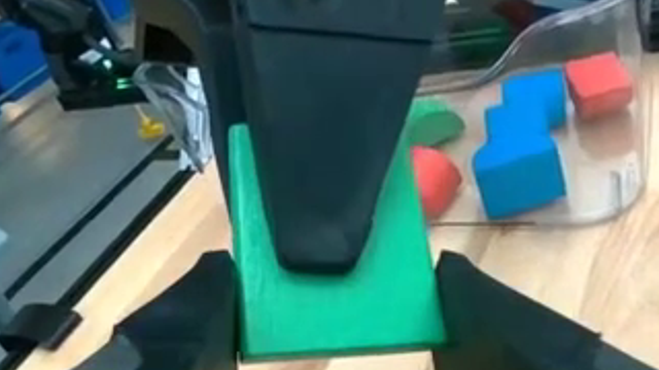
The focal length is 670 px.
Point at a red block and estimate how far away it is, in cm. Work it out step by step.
Position in the image: (431, 163)
Opposite edges: (431, 149), (445, 209)
Span in pixels = √((445 - 431)² + (209 - 149)²) = 62 px
Real span ≈ 3.1 cm
Depth = focal length · real span / span in pixels = 670 · 3.1 / 62 = 33.5 cm
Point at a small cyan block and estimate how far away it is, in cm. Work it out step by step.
Position in the image: (517, 161)
Opposite edges: (476, 184), (558, 164)
Span in pixels = √((558 - 476)² + (184 - 164)²) = 84 px
Real span ≈ 3.7 cm
Depth = focal length · real span / span in pixels = 670 · 3.7 / 84 = 29.5 cm
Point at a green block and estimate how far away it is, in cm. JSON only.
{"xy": [363, 313], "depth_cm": 9.4}
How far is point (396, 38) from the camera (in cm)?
10.2
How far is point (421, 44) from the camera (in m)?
0.102
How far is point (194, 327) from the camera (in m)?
0.077
